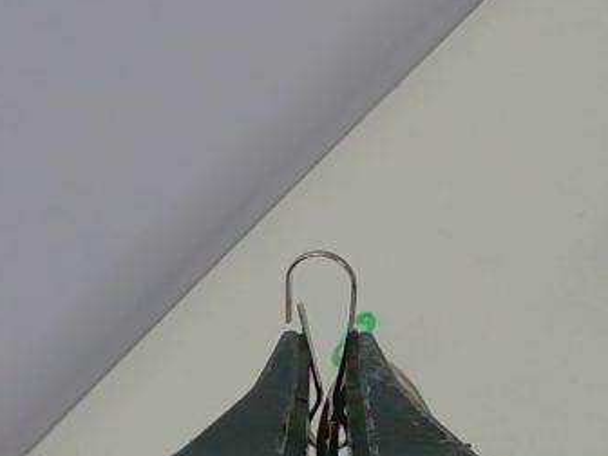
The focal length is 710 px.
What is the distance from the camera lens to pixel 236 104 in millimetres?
695

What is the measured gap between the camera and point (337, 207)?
0.656 m

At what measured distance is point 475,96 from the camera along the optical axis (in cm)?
64.0

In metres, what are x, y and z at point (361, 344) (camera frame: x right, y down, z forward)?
(0.011, 0.022, 0.132)

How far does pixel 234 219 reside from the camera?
0.737 metres

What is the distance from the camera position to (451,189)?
579 millimetres

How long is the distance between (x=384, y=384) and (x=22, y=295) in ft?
2.060

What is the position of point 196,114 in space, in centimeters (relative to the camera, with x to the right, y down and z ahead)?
(-10.1, -10.6, 68.2)

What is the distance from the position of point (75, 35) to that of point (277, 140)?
8.46 inches

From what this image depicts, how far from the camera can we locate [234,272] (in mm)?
691

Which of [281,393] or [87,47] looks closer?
[281,393]

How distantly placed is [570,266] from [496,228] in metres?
0.074

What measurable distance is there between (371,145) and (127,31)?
0.798 ft

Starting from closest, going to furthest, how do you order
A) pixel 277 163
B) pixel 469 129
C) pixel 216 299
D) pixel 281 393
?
pixel 281 393, pixel 469 129, pixel 216 299, pixel 277 163

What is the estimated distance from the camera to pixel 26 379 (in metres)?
0.704

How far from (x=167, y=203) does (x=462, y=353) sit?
35.1 centimetres

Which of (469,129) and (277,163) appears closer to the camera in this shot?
(469,129)

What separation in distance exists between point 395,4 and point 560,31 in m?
0.176

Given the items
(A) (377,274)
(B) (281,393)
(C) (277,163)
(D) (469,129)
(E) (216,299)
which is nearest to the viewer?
(B) (281,393)

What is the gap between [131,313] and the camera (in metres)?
0.727

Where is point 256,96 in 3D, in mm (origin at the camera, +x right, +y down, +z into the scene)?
(-46, -127, 701)

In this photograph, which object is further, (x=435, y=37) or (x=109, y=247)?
(x=435, y=37)

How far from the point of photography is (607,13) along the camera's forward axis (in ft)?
1.981
